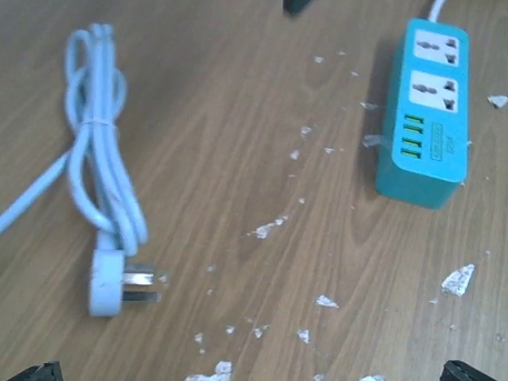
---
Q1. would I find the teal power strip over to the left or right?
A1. Right.

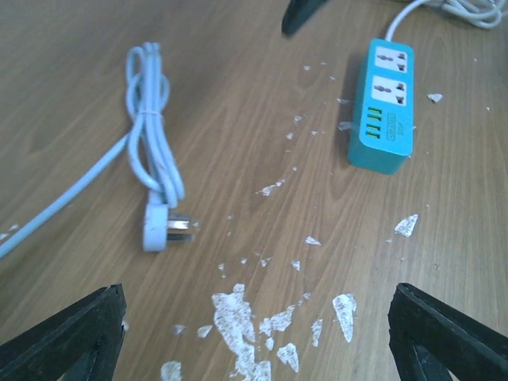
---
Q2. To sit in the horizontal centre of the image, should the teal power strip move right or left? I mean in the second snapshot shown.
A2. Left.

